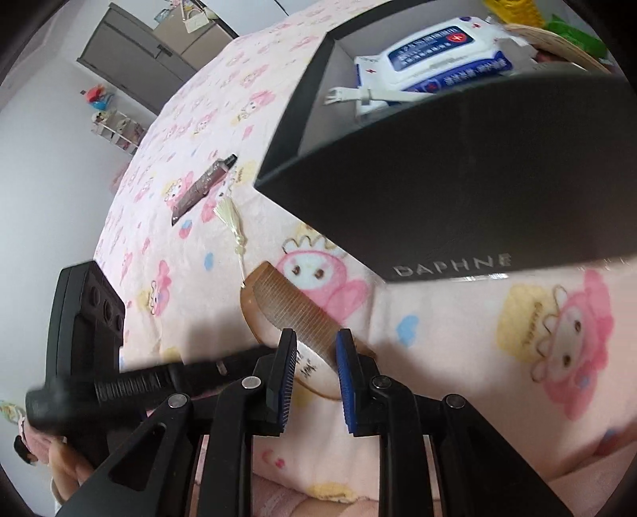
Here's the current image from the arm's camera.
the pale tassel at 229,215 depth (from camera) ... 9.7 in
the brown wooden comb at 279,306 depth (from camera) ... 6.7 in
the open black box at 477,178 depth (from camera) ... 2.5 in
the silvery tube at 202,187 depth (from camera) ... 12.1 in
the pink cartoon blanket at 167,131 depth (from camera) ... 26.9 in
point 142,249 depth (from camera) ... 14.1 in
